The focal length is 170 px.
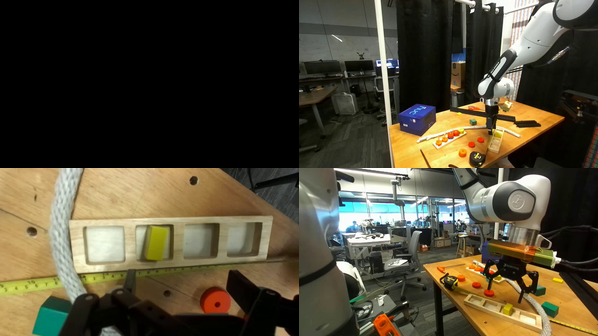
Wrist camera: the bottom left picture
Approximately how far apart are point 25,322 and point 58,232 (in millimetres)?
110

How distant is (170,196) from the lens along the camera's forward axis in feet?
0.575

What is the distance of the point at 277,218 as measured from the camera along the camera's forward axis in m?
0.197

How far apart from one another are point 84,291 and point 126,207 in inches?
3.75

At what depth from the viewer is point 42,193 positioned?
0.158 m

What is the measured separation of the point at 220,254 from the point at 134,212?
10.4cm

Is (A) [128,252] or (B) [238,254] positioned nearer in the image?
(A) [128,252]

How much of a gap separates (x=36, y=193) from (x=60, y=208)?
2.8 cm

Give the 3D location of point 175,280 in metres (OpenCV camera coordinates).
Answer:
(0.029, 0.032, 0.198)

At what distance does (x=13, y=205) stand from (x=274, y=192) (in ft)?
4.446

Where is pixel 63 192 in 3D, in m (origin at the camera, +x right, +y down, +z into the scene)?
(-0.077, -0.054, 0.152)

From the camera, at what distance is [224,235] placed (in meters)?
0.185

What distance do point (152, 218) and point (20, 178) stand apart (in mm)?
123

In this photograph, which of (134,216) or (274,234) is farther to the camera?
(274,234)

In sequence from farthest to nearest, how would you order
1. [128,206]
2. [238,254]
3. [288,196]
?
1. [288,196]
2. [238,254]
3. [128,206]

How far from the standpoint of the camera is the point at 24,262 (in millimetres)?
171

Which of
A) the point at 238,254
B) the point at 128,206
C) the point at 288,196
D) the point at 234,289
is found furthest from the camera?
the point at 288,196

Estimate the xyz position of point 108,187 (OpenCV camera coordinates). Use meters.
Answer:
(-0.040, -0.063, 0.165)

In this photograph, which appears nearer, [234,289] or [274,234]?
[234,289]

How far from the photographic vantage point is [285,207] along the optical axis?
3.687 ft

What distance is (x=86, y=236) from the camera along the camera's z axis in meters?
0.166

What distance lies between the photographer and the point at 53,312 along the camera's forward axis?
16.5cm

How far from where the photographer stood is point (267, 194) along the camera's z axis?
3.583 feet
